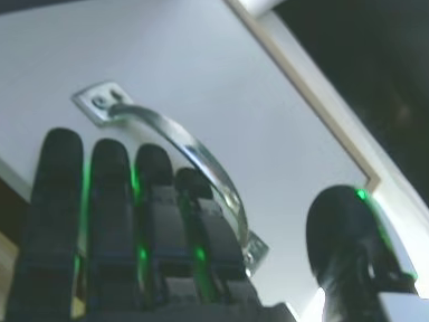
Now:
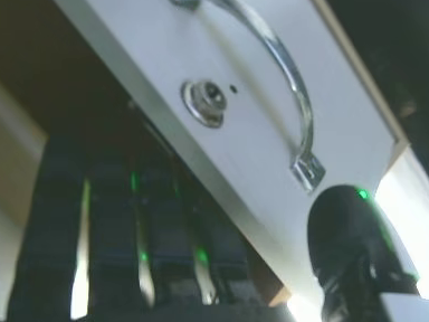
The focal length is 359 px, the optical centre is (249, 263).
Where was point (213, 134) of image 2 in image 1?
hidden
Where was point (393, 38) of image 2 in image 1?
[371, 58]
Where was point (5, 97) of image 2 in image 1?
out of view
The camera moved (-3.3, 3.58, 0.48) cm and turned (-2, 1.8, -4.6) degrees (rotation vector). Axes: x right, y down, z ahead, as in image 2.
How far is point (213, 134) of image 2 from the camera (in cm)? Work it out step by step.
Same point in image 1: hidden, so can't triangulate
Depth ~ 16.4 cm
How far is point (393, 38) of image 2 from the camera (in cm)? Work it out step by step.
Same point in image 1: (371, 58)
Lens distortion: too large to triangulate
Depth ~ 74.9 cm
